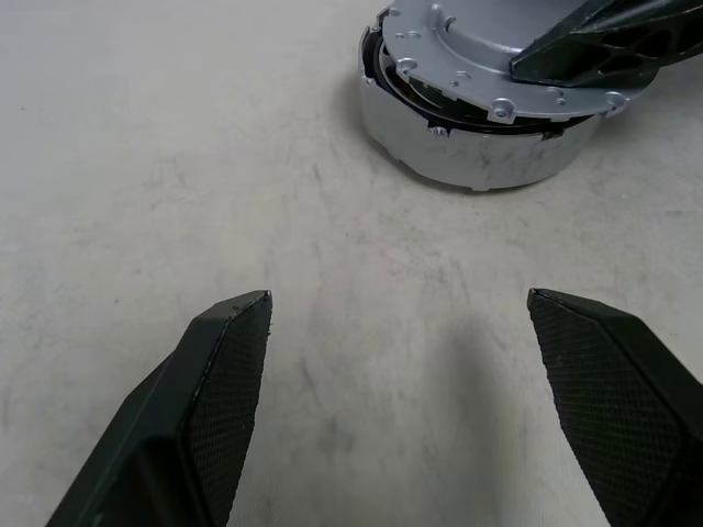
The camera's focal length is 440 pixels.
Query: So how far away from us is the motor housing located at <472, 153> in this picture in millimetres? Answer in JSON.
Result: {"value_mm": 143}
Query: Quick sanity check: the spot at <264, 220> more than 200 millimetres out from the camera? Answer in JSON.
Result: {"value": false}
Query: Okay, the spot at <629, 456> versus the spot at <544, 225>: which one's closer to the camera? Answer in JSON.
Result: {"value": "spot at <629, 456>"}
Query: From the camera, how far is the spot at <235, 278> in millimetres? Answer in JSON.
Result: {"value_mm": 148}
